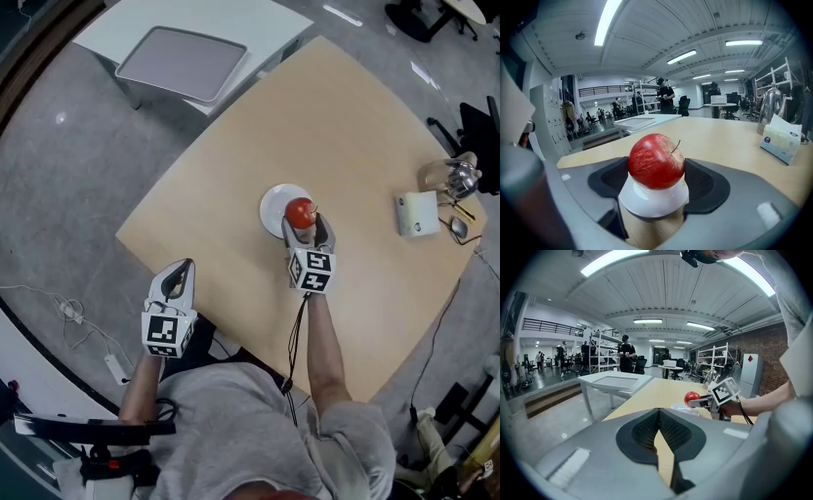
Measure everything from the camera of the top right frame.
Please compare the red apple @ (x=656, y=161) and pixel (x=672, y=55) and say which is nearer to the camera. red apple @ (x=656, y=161)
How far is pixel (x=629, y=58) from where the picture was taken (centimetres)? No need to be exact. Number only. 223
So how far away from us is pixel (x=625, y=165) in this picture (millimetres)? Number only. 82
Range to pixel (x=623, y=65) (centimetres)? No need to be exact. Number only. 258
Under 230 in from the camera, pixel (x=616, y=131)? Yes.
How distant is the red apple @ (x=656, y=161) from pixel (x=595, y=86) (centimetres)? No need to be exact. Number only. 812
